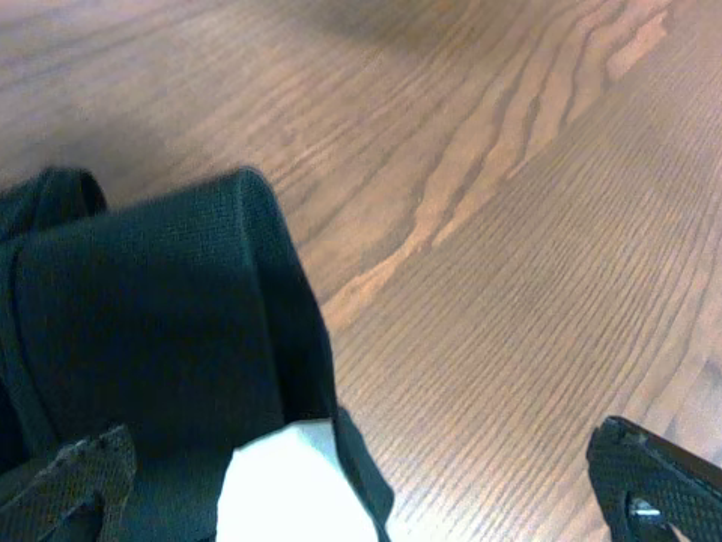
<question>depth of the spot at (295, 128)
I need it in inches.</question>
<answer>Around 11.1 in.</answer>
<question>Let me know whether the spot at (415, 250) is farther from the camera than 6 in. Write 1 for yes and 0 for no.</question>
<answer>1</answer>
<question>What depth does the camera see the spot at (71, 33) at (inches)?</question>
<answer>Roughly 10.0 in.</answer>
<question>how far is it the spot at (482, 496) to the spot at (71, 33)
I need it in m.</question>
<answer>0.323 m or so.</answer>
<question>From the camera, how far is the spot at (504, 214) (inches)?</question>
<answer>Approximately 12.2 in.</answer>
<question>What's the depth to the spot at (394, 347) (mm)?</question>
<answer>It's roughly 262 mm from the lens.</answer>
